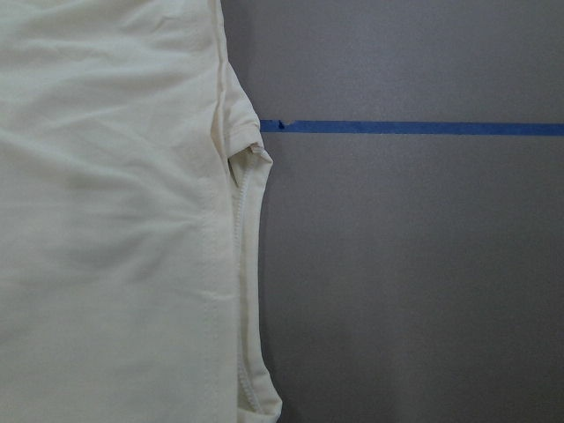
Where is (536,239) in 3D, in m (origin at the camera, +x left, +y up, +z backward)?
(-0.166, -0.019, -0.267)

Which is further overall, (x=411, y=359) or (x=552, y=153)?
(x=552, y=153)

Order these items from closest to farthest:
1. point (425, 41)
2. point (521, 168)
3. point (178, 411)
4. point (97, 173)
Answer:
point (178, 411) < point (97, 173) < point (521, 168) < point (425, 41)

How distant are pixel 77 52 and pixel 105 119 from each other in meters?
0.063

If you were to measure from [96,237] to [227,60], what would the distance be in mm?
156

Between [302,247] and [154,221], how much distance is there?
0.312 ft

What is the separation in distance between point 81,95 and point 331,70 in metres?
0.181

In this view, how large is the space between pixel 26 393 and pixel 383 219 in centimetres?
23.3

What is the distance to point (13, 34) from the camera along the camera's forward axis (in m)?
0.302

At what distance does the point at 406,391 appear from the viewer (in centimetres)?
23.4

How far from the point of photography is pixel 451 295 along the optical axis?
253 mm

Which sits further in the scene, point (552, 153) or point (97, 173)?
point (552, 153)

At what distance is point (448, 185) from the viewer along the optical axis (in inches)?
10.97

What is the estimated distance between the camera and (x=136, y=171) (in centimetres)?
26.6

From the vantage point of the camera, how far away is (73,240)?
0.821ft

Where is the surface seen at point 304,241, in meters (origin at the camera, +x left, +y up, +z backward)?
(-0.014, -0.021, -0.263)

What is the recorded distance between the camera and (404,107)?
29.9 cm

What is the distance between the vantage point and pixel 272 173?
0.917 ft

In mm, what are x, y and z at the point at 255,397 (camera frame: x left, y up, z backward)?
(16, -106, -229)

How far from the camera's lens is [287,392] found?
0.762ft

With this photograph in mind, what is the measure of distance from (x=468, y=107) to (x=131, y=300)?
0.267m

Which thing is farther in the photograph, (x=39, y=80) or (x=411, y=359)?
(x=39, y=80)

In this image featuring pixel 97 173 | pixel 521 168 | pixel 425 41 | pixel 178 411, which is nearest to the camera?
pixel 178 411
